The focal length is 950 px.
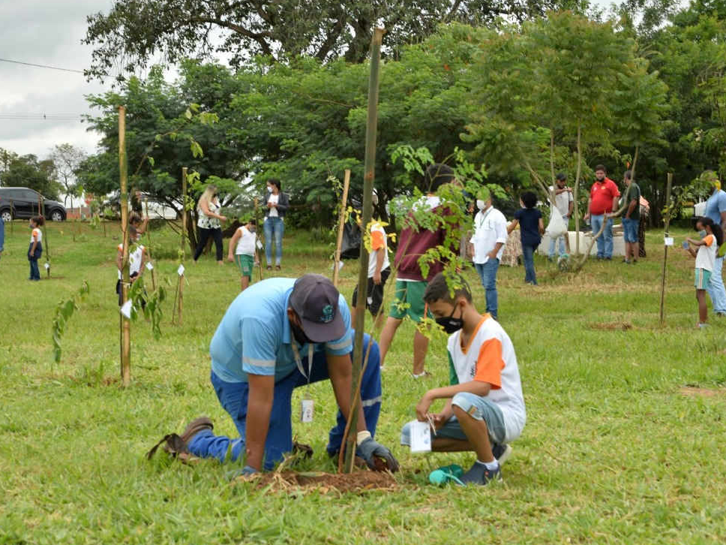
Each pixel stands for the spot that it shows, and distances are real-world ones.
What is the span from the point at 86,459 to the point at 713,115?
28.4m

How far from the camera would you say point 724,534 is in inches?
173

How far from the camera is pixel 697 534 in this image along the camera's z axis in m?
4.33

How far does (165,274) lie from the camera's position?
18996mm

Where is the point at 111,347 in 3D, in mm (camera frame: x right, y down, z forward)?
(-2690, 798, 10055)

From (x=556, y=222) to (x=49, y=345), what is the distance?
10.5 metres

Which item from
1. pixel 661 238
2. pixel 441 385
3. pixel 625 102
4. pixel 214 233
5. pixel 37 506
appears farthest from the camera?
pixel 661 238

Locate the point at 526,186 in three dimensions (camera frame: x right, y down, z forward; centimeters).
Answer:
(358, -189, 2088)

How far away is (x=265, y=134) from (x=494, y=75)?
870cm

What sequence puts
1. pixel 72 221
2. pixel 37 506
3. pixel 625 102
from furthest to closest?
pixel 72 221 > pixel 625 102 > pixel 37 506

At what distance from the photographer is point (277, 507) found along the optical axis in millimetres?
4621

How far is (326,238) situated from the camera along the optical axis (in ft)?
89.8

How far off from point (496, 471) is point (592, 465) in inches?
29.9

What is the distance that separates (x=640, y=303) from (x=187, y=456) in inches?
382

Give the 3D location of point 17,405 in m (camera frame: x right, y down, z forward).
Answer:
(-2.61, 1.01, 7.09)

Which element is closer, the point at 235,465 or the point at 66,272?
the point at 235,465

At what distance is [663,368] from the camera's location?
27.9 ft

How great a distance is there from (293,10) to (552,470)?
77.9ft

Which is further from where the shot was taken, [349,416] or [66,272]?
[66,272]

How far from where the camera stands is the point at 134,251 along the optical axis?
25.7ft

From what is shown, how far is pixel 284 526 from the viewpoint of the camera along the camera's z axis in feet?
14.4

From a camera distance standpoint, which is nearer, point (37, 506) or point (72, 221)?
point (37, 506)

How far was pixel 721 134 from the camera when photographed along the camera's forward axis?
26693mm
